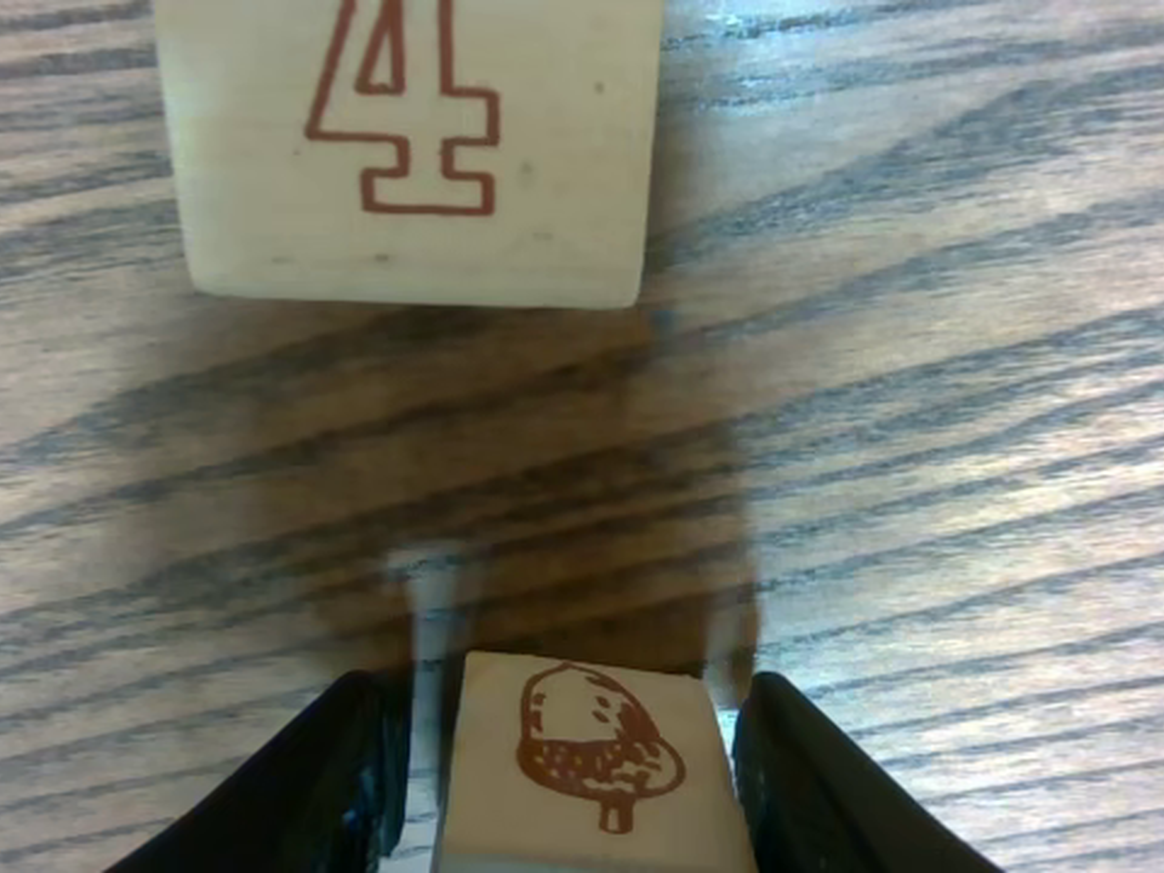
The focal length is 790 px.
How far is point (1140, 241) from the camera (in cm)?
8.4
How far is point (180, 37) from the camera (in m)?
0.047
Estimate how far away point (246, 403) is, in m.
0.088
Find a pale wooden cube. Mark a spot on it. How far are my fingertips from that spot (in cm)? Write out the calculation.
Where the fingertips would meet: pixel (538, 718), depth ~ 9.5 cm
Pale wooden cube: pixel (411, 134), depth ~ 4.9 cm
Forward = object depth - fingertip depth = 4.9 - 9.5 = -4.6 cm
Right of the fingertips ~ -0.7 cm
Down from the fingertips ~ -5.3 cm
Distance = sqrt(forward**2 + right**2 + down**2) = sqrt((-4.6)**2 + (-0.7)**2 + (-5.3)**2) = 7.1 cm
